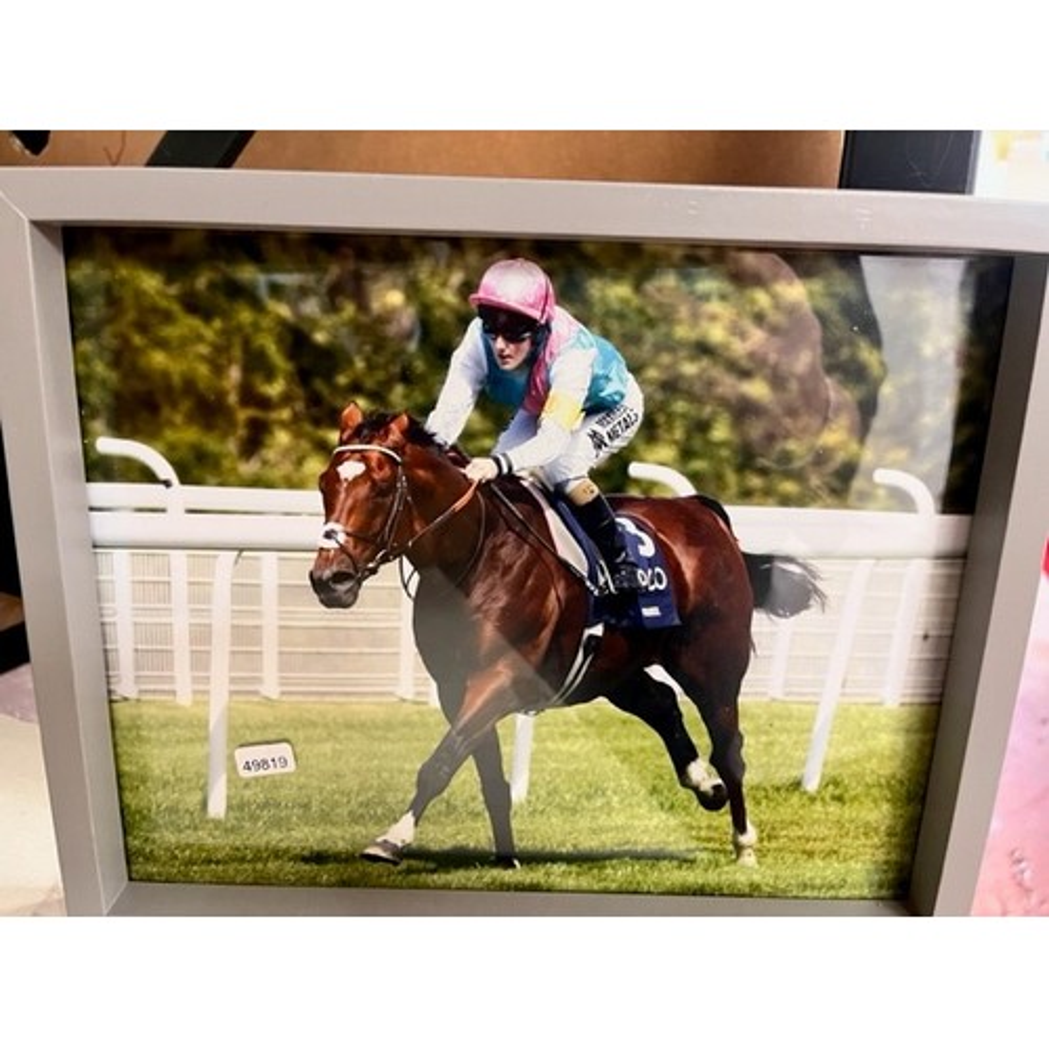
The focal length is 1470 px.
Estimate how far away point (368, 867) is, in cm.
43.9
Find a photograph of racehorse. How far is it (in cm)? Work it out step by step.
Position in the image: (519, 565)
Edge pixels: (99, 548), (955, 582)
Apparent size = sqrt((955 - 99)**2 + (582 - 548)**2) = 857 px
Physical size ~ 24.5 cm
Depth = focal length * physical size / apparent size = 1470 * 24.5 / 857 = 42.0 cm
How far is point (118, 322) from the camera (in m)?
0.40
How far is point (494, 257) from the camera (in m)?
0.40
